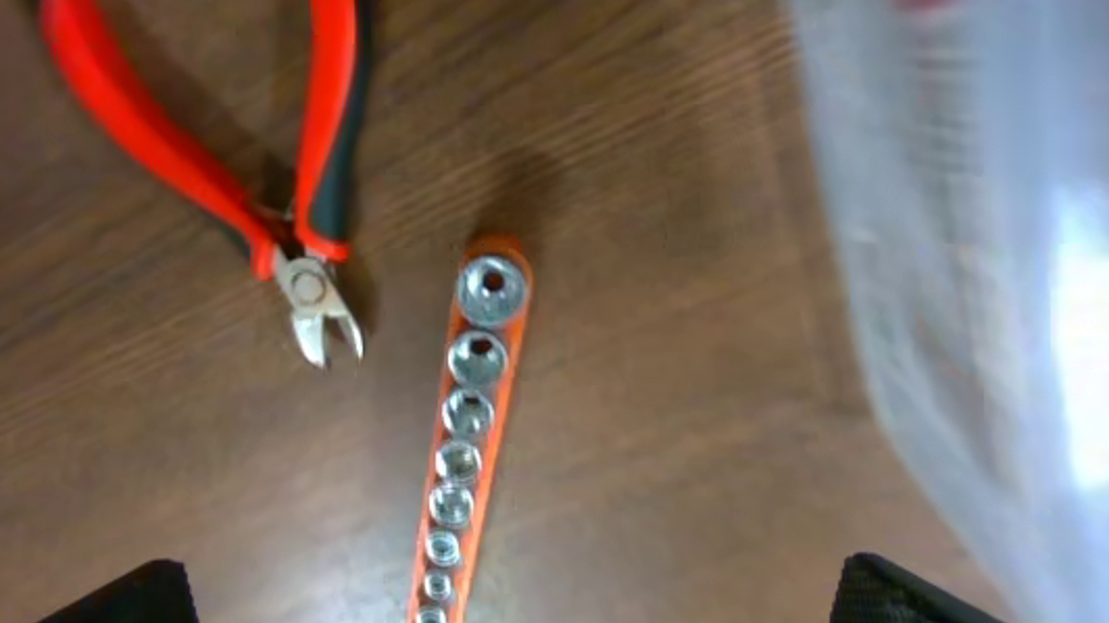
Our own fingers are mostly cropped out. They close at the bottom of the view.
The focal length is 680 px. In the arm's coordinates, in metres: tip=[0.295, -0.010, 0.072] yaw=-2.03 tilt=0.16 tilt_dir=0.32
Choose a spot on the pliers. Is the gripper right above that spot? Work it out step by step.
Pliers: pixel (111, 92)
Where the gripper would land: (553, 373)
Error right in the image ≈ -0.099 m
Error up in the image ≈ 0.068 m
Image right, in the arm's axes = (cos(yaw), sin(yaw)) = (cos(-2.03), sin(-2.03)) = (-0.443, -0.896)
Image up, in the arm's axes = (-sin(yaw), cos(yaw)) = (0.896, -0.443)
Move = error right × image right + error up × image up = -0.099 × (-0.443, -0.896) + 0.068 × (0.896, -0.443) = (0.105, 0.059) m
New position = tip + move = (0.295, -0.010) + (0.105, 0.059) = (0.400, 0.049) m
Length of the move = √(0.105² + 0.059²) = 0.120 m
Lined up (within 0.02 m)? 0.120 ≥ 0.02, so no
